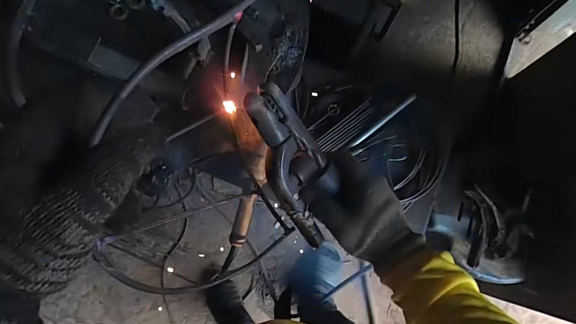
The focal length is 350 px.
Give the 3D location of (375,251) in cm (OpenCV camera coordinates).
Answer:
(9.1, 9.3, 36.4)

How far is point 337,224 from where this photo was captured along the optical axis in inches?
14.40

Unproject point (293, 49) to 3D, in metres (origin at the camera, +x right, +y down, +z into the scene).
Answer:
(0.007, -0.147, 0.455)

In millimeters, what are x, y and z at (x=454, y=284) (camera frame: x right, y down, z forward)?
(156, 115, 328)

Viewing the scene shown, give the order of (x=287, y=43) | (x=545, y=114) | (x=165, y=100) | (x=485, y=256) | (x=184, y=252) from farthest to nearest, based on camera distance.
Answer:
(x=184, y=252) → (x=545, y=114) → (x=485, y=256) → (x=287, y=43) → (x=165, y=100)

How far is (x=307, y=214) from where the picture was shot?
1.205 feet

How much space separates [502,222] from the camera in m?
0.80

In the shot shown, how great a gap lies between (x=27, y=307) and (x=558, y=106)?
3.828 feet

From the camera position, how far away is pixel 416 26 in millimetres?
1352

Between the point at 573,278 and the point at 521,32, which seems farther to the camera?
the point at 521,32

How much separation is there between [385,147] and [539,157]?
56.6cm

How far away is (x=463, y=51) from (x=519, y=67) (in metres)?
0.21

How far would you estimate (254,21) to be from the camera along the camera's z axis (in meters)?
0.44

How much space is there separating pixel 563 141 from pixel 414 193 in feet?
1.71

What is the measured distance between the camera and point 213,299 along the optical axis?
114.8 centimetres

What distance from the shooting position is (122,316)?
1174mm

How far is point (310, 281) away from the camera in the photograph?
1168mm

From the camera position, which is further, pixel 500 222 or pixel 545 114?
pixel 545 114

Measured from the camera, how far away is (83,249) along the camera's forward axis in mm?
184

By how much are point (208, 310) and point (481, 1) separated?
1.50m

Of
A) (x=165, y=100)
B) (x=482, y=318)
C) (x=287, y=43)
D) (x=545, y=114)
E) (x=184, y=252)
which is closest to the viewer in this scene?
(x=482, y=318)

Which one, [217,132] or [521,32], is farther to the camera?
[521,32]

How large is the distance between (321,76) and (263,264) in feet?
2.40
